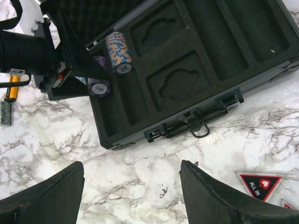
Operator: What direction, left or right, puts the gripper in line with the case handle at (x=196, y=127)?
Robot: right
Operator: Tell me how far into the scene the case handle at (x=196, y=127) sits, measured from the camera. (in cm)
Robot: roughly 35.0 cm
